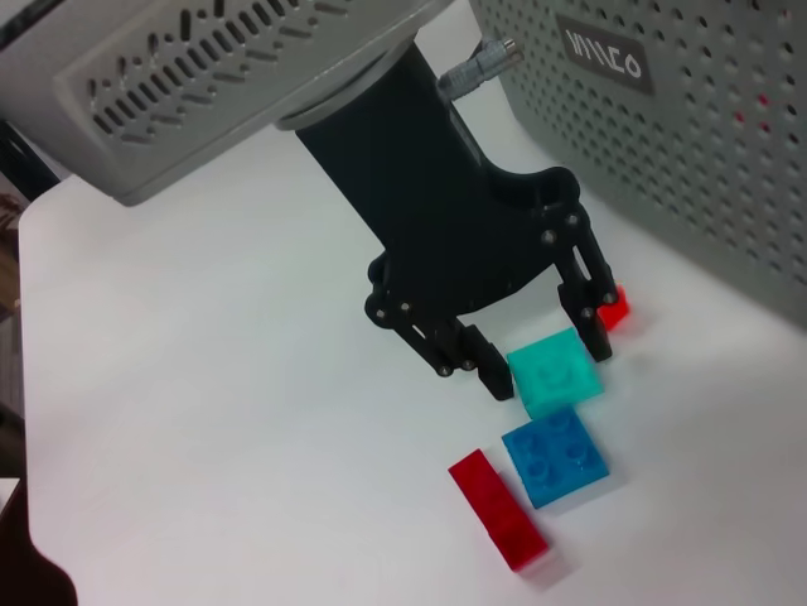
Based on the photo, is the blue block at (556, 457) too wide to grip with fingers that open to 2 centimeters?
Yes.
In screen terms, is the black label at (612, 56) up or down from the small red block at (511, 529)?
Up.
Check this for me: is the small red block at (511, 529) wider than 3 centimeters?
No.
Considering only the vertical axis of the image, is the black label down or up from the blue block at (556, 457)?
Up.
